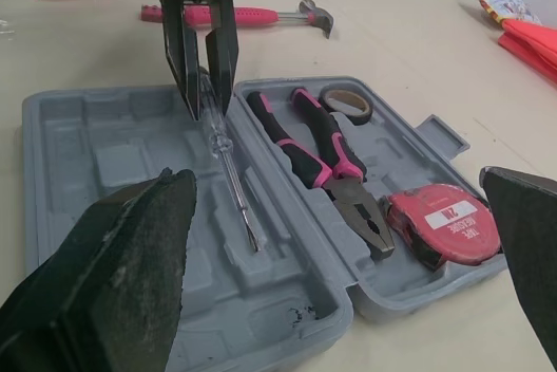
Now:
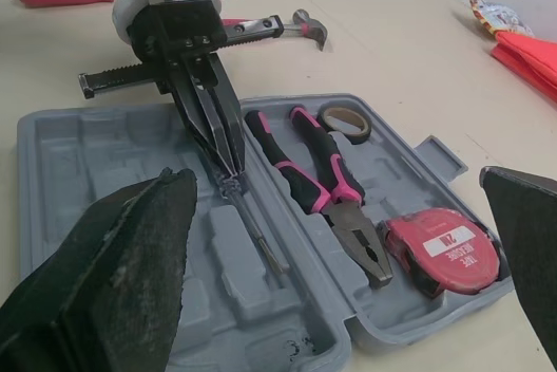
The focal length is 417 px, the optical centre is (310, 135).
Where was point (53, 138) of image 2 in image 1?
[59, 118]
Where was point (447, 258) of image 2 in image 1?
[449, 230]
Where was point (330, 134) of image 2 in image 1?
[332, 115]
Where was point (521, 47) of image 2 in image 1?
[527, 33]
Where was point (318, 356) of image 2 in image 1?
[320, 320]
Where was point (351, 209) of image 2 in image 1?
[353, 185]
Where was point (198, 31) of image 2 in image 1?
moved
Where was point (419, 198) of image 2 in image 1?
[421, 175]
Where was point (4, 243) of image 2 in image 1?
[11, 215]
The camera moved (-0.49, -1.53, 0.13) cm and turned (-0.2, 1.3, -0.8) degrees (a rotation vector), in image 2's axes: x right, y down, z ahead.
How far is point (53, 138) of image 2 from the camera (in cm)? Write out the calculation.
Match in image 1: (59, 118)
Lens distortion: small
Corrected for the turn = (59, 118) rotated by (0.2, -1.3, 0.8) degrees = (46, 113)
Disparity in y = 113 - 138 = -25 px
Pixels from centre = 113 - 135 = -22 px
Depth = (focal length · move down - pixels from centre · move ahead) / disparity = (417 · (-1.53) - (-22) · 0.13) / (-25) = (-638.01 - (-2.86)) / (-25) = -635.15 / (-25) = 25.4 cm
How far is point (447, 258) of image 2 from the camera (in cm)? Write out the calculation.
Match in image 1: (449, 230)
Lens distortion: small
Corrected for the turn = (449, 230) rotated by (0.2, -1.3, 0.8) degrees = (437, 230)
Disparity in y = 230 - 258 = -28 px
Pixels from centre = 230 - 135 = 95 px
Depth = (focal length · move down - pixels from centre · move ahead) / disparity = (417 · (-1.53) - 95 · 0.13) / (-28) = (-638.01 - 12.35) / (-28) = -650.36 / (-28) = 23.2 cm
